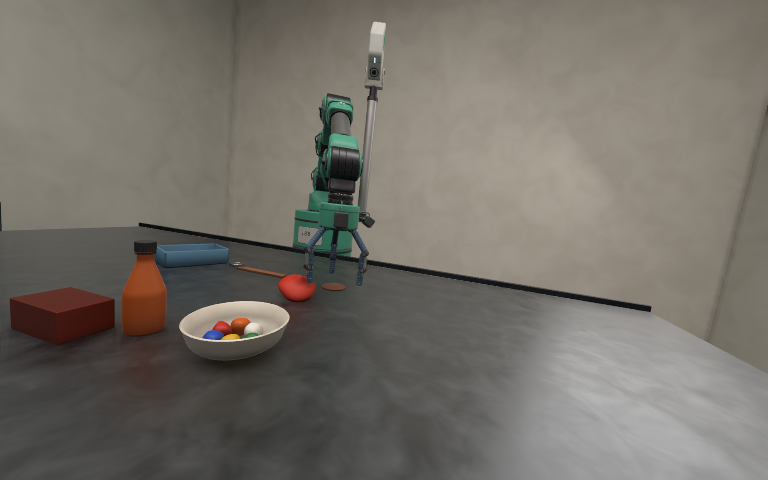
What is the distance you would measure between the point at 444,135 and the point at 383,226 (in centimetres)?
137.7

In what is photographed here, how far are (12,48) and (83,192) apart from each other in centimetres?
118.6

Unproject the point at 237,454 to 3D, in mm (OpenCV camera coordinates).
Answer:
(-138, 202, 266)

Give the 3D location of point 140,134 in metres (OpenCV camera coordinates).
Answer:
(-2.752, -1.192, 3.188)

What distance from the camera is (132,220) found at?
3227mm

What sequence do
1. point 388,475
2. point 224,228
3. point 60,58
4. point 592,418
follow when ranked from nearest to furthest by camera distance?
1. point 388,475
2. point 592,418
3. point 60,58
4. point 224,228

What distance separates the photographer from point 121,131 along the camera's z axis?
301.4cm

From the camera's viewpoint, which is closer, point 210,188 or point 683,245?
point 683,245

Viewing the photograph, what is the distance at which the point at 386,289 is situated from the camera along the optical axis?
0.852 m

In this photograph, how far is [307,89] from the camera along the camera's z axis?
12.934 feet

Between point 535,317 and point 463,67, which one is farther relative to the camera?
point 463,67

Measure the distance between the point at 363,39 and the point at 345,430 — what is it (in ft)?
14.389

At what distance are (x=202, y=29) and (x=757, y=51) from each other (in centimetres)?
606.2

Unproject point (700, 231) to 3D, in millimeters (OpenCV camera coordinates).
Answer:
(3217, -86, 2867)

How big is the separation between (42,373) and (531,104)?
12.854 feet

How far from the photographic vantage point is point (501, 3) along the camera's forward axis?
10.479ft

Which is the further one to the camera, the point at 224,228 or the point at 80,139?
the point at 224,228

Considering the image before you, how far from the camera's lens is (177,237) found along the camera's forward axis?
1.325m

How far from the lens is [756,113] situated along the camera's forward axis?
2678 millimetres

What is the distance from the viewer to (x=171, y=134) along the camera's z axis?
351.1cm

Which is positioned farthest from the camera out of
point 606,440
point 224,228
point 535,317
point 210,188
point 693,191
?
point 224,228

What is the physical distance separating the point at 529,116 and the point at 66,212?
15.893 feet

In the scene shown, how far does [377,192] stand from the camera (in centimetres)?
378.2
